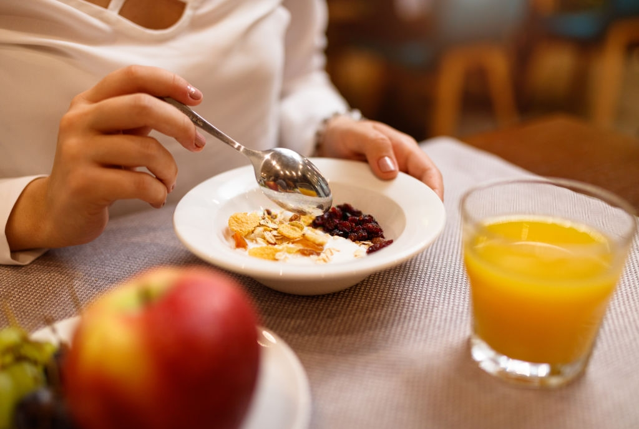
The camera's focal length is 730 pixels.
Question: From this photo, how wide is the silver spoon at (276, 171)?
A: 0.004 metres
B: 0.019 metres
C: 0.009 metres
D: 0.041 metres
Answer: D

